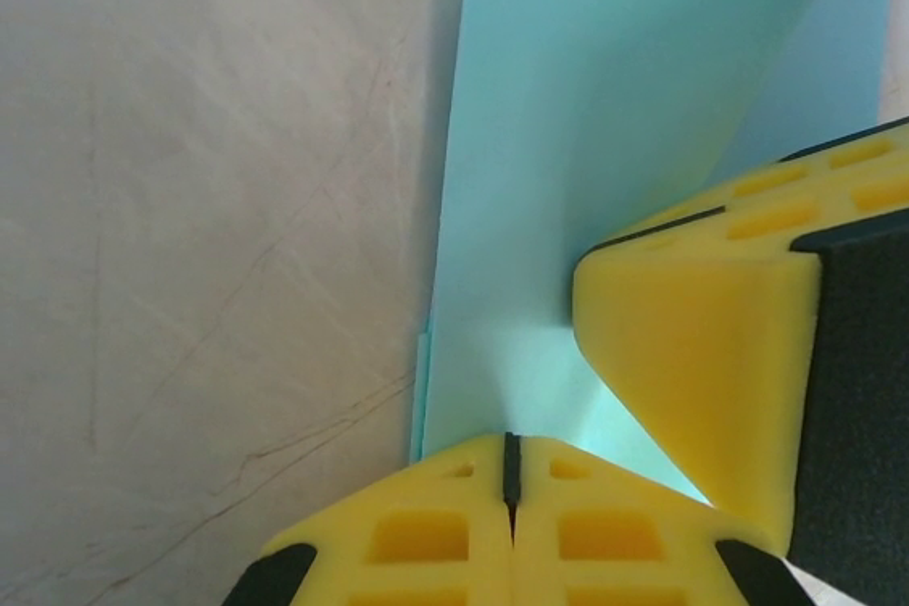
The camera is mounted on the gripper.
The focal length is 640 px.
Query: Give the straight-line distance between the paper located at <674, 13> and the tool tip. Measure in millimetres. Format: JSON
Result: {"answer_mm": 72}
